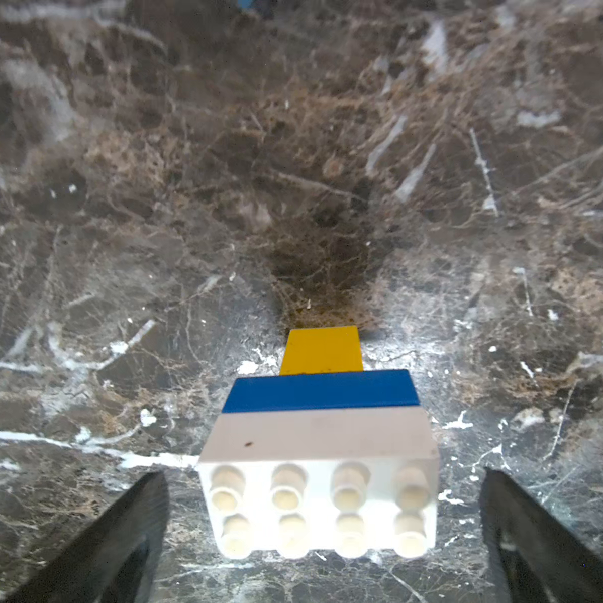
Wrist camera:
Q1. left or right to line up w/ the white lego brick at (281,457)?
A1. left

